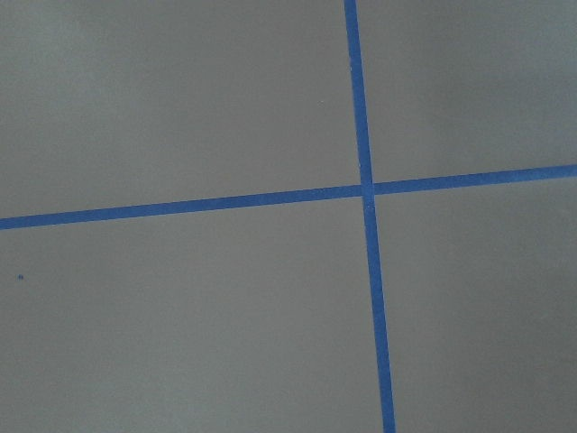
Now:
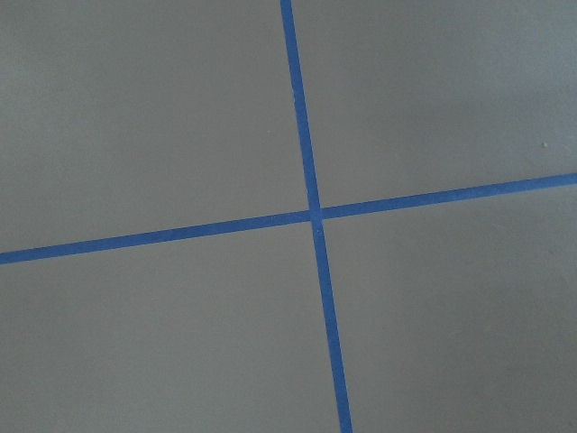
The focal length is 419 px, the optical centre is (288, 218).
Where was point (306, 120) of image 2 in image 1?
[362, 90]
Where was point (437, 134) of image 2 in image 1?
[503, 110]
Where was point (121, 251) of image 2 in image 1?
[168, 217]
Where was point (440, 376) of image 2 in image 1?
[489, 363]
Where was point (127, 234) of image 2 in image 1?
[175, 201]
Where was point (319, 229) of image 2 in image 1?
[370, 205]
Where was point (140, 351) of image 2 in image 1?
[184, 317]
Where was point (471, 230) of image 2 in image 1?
[532, 213]
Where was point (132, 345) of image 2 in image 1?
[176, 311]
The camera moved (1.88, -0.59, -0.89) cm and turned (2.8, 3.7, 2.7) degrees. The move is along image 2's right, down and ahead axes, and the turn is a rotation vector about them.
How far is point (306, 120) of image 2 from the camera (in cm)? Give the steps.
Same point in image 1: (362, 90)
Lens distortion: small
With the camera's turn undone = (362, 90) rotated by (-2.8, -3.7, -2.7) degrees = (328, 110)
Shift in x = 328 - 306 = 22 px
Pixels from centre = 328 - 288 = 40 px
Depth = (focal length * move right - pixels from centre * move ahead) / shift = (419 * 1.88 - 40 * (-0.89)) / 22 = (787.72 - (-35.6)) / 22 = 823.32 / 22 = 37.4 cm
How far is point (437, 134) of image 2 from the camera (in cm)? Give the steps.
Same point in image 1: (503, 110)
Lens distortion: small
With the camera's turn undone = (503, 110) rotated by (-2.8, -3.7, -2.7) degrees = (463, 125)
Shift in x = 463 - 437 = 26 px
Pixels from centre = 463 - 288 = 175 px
Depth = (focal length * move right - pixels from centre * move ahead) / shift = (419 * 1.88 - 175 * (-0.89)) / 26 = (787.72 - (-155.75)) / 26 = 943.47 / 26 = 36.3 cm
